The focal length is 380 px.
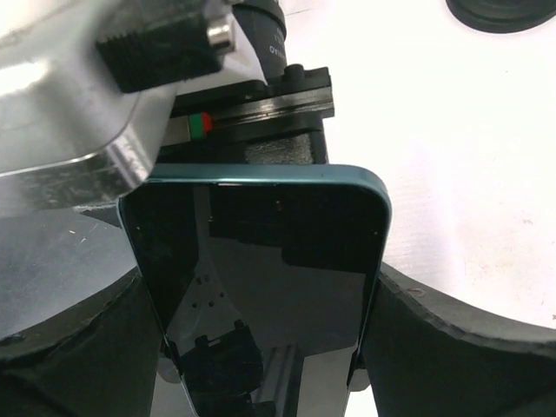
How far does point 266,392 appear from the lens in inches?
5.80

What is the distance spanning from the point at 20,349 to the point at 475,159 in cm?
36.6

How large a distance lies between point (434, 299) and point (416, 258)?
26.1cm

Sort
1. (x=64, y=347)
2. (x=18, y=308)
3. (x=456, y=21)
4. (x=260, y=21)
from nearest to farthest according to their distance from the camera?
(x=64, y=347), (x=260, y=21), (x=456, y=21), (x=18, y=308)

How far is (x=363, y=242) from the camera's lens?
10.7cm

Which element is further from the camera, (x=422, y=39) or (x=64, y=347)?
(x=422, y=39)

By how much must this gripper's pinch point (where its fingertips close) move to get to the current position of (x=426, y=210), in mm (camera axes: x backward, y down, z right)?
(-197, -17, 142)

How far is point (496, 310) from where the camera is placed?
31.2 centimetres

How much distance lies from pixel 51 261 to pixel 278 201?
1.530ft

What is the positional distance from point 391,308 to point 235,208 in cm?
5.0

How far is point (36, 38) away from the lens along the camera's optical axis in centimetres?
4.9

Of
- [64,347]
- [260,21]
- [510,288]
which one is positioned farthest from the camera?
[510,288]

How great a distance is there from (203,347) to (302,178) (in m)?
0.077

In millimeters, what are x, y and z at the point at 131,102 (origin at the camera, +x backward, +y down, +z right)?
(-63, -18, -25)

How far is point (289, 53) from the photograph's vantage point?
0.425m

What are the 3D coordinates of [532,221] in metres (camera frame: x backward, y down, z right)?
(-0.320, 0.011, 0.213)

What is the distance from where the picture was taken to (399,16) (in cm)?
39.9

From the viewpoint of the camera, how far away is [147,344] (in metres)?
0.114

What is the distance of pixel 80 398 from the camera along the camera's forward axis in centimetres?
7.3

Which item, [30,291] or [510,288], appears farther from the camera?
[30,291]

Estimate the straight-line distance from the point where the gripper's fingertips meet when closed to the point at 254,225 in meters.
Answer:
0.045

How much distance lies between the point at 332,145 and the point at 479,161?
5.34 inches

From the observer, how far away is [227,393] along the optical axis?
0.148 metres

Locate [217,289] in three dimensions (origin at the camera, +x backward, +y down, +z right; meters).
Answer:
(-0.121, 0.026, -0.020)

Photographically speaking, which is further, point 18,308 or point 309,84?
point 18,308

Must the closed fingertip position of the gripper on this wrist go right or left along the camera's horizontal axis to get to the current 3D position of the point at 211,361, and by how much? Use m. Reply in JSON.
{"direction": "left", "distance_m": 0.018}

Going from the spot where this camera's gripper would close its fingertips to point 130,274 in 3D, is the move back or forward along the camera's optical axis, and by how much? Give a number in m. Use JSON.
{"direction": "back", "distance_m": 0.032}
